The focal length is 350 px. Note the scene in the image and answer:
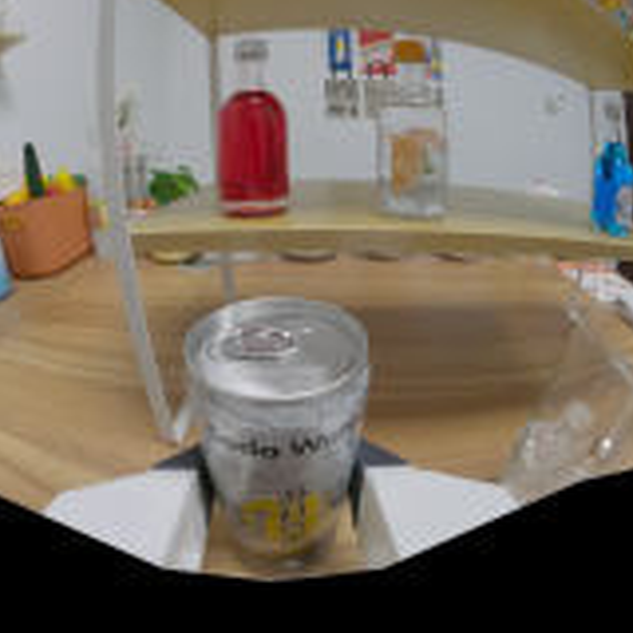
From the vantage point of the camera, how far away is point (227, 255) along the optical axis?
362mm

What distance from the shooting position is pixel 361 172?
183.4cm

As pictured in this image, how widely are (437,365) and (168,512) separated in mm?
292

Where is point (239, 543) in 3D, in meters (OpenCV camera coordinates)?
(-0.030, 0.102, 0.126)

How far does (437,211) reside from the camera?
16.6 cm

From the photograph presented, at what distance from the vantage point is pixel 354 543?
6.64 inches

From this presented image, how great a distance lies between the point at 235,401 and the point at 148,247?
11.1cm

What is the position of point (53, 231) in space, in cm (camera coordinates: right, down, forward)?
(-46.9, -14.0, 47.5)

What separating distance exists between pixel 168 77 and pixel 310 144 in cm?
96.8

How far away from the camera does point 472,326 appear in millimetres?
388

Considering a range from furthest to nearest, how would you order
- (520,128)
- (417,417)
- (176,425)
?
(520,128)
(417,417)
(176,425)

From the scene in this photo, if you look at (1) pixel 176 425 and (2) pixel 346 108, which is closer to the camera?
(1) pixel 176 425

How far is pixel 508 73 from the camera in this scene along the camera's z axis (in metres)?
1.488

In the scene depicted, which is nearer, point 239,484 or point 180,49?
point 239,484

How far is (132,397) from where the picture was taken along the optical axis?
268 mm

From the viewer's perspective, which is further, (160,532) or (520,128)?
(520,128)

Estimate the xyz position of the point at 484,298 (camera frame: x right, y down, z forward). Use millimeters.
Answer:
(241, -18, 453)

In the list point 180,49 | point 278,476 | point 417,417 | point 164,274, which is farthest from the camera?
point 180,49

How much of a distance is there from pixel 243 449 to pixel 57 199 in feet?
2.054

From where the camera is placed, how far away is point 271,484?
0.095 metres

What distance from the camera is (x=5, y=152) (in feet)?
1.919

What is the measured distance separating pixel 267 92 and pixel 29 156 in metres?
0.523

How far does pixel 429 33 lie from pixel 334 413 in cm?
34.7
